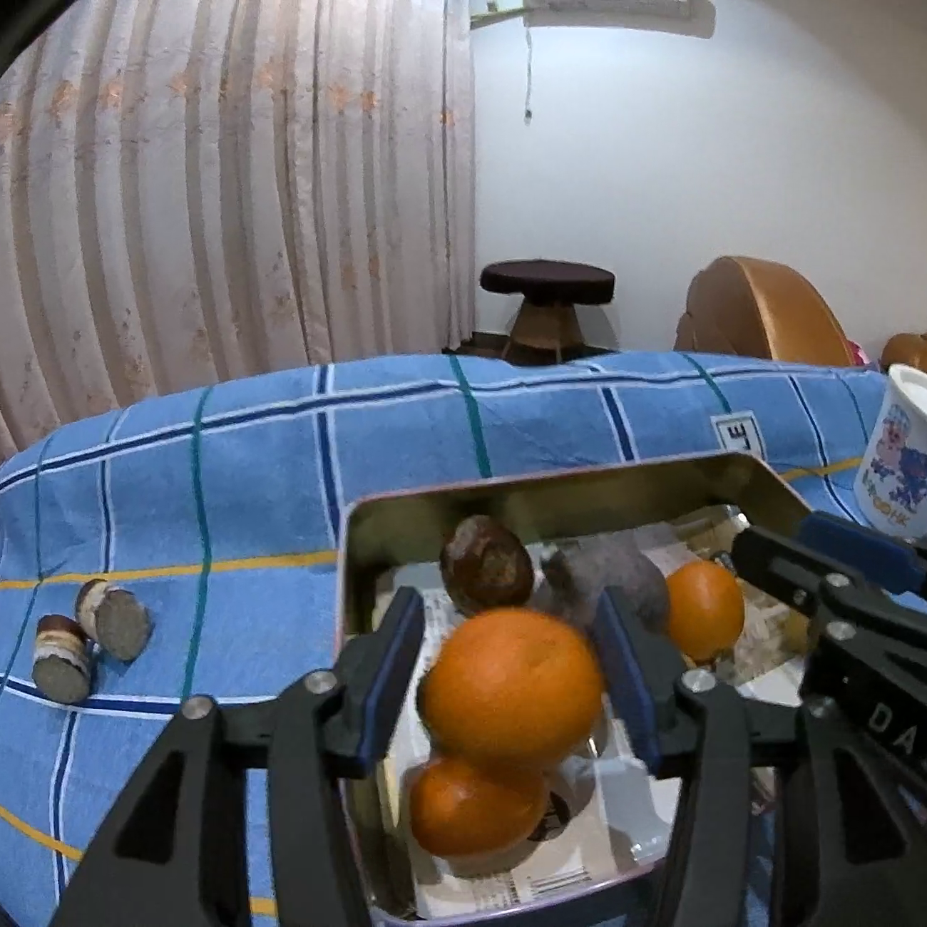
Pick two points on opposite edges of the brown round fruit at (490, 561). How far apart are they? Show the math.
Real span ≈ 3.7 cm
Edges: (440, 570), (529, 555)
Span in pixels = √((529 - 440)² + (570 - 555)²) = 90 px
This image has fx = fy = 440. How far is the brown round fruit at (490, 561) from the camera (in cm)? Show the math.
Distance = focal length × real span / span in pixels = 440 × 3.7 / 90 = 18.1 cm
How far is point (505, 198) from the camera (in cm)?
197.0
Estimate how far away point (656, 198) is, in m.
1.783
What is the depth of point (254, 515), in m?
0.196
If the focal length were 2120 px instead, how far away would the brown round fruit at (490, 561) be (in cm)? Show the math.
Distance = focal length × real span / span in pixels = 2120 × 3.7 / 90 = 87.2 cm
